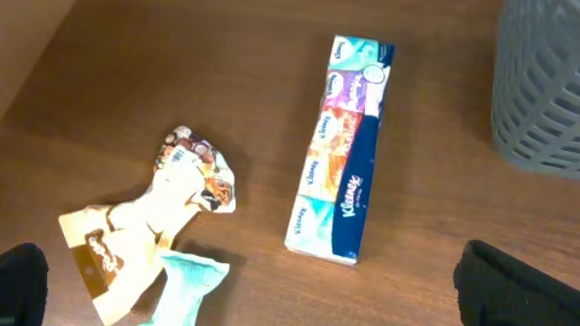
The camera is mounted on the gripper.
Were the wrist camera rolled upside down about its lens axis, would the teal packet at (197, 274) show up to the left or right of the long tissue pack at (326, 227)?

right

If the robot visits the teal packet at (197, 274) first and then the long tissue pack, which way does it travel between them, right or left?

right

